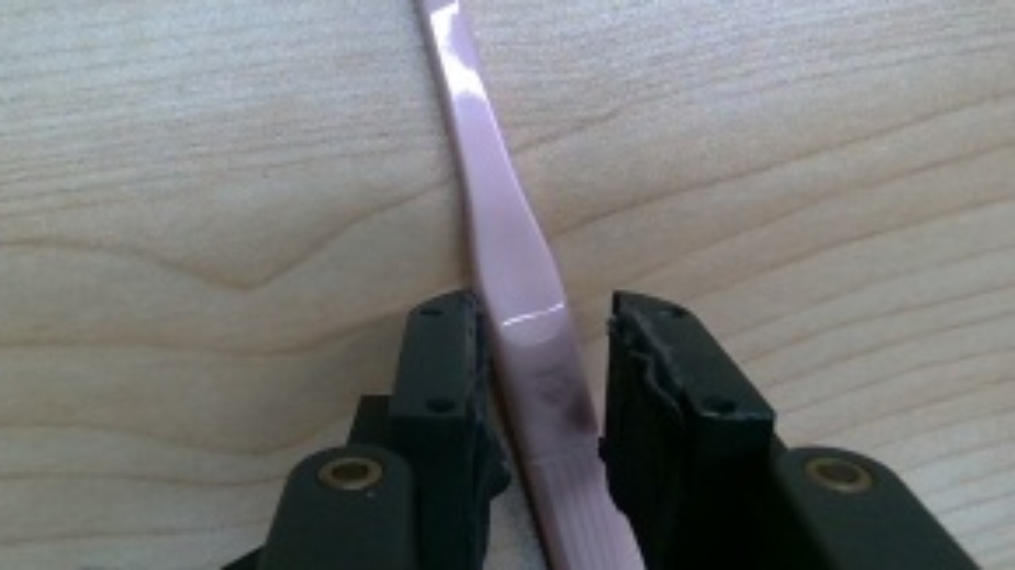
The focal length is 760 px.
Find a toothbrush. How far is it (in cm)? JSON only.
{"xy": [516, 281], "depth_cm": 10.4}
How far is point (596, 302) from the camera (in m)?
0.113
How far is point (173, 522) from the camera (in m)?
0.112
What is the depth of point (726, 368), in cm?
8.0
